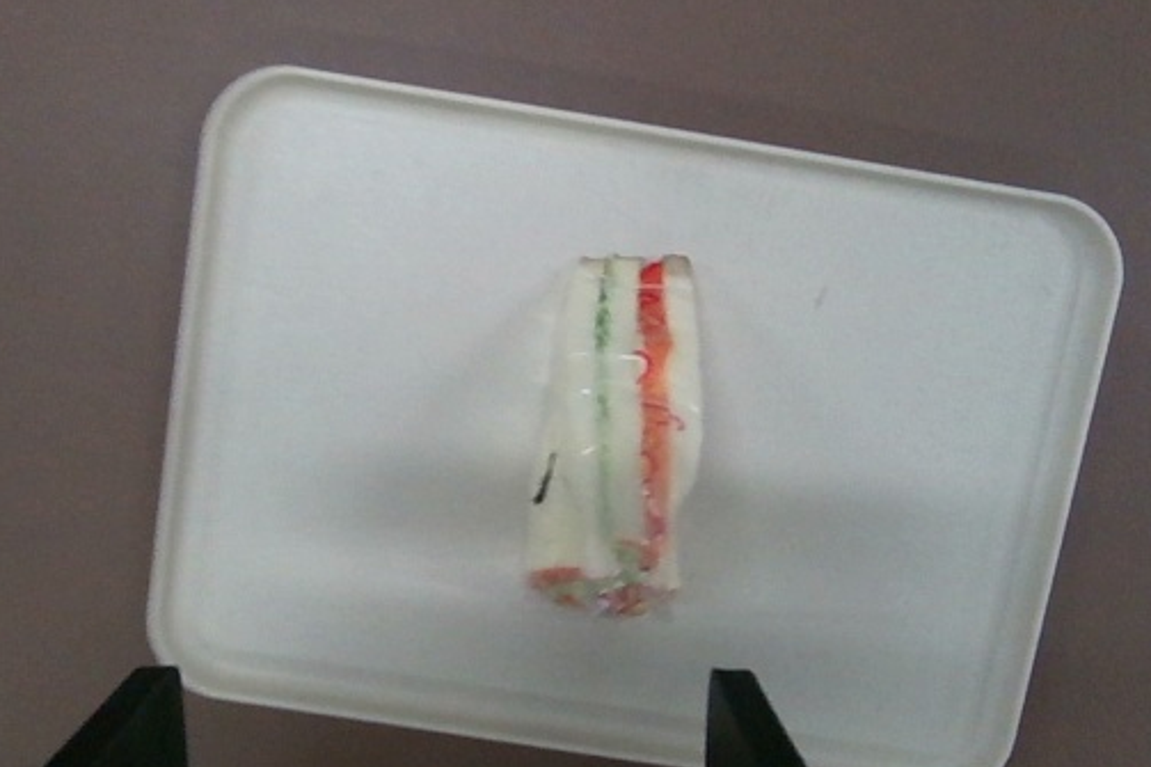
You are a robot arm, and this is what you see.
<question>Splitting the image down the middle, would the right piece hold less or more of the cream tray @ [353, 291] than the left piece?</question>
<answer>less</answer>
<question>Someone directly behind the camera, looking where it looks, wants to face the cream tray @ [353, 291]. Should they turn right or left?</question>
<answer>left</answer>
